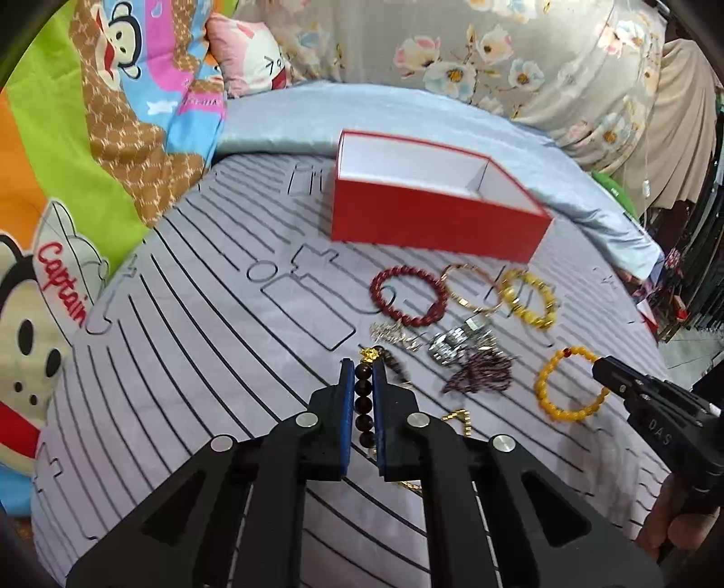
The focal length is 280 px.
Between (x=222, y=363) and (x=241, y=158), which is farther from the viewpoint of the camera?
(x=241, y=158)

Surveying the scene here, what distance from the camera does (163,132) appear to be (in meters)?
0.295

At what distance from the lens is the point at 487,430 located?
6.03 inches

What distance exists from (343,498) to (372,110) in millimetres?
754

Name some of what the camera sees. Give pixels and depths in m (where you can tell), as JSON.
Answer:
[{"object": "silver watch", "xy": [454, 341], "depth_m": 0.192}, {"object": "dark brown bead bracelet", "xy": [364, 402]}, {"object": "open red box", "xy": [434, 217], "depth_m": 0.241}]

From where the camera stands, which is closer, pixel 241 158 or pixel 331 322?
pixel 331 322

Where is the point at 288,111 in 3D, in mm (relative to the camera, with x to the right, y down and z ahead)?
(-164, -409, 510)

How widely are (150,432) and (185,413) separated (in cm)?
3.0

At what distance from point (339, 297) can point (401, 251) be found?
8.6 centimetres

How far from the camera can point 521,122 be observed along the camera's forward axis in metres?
0.937

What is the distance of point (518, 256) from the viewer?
0.276 meters

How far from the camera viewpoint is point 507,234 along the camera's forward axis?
0.834ft

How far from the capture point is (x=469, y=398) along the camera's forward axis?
0.169 m

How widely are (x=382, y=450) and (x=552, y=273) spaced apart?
0.318 meters

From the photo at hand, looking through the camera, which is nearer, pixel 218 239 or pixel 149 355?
pixel 149 355

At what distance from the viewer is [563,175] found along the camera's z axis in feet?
1.977

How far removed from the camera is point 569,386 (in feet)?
0.587

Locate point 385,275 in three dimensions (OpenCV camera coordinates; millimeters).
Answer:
(19, -15, 232)
